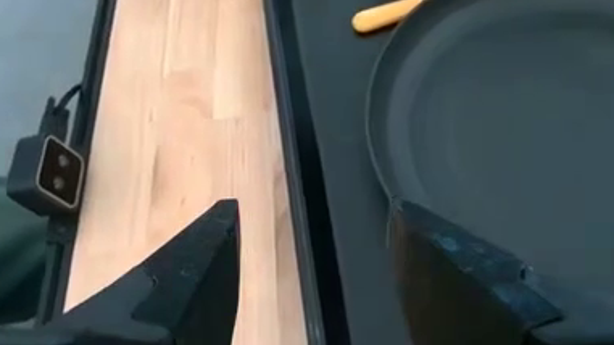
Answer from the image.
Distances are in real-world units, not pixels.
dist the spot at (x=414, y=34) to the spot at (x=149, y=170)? 8.6 inches
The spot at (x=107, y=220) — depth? 14.7 inches
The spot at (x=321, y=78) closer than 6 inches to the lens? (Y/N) N
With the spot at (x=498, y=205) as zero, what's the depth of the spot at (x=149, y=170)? 2.5 inches
